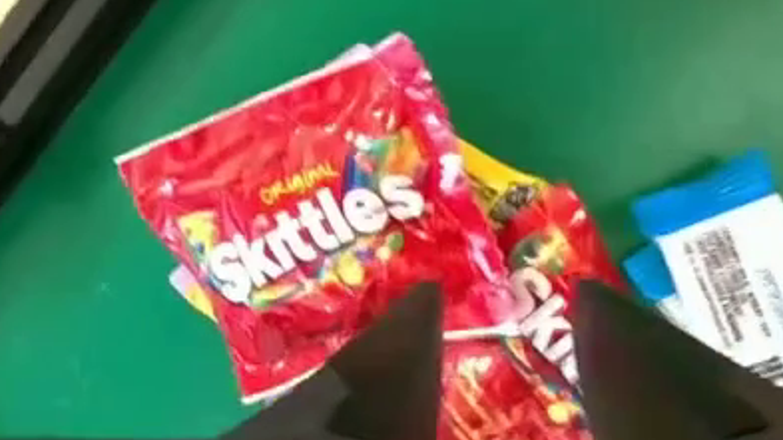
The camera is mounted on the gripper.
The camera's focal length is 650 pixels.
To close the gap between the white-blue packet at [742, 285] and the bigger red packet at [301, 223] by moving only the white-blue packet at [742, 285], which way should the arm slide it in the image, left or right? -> left
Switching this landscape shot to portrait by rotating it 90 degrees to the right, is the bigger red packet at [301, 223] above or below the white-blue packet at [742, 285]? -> above
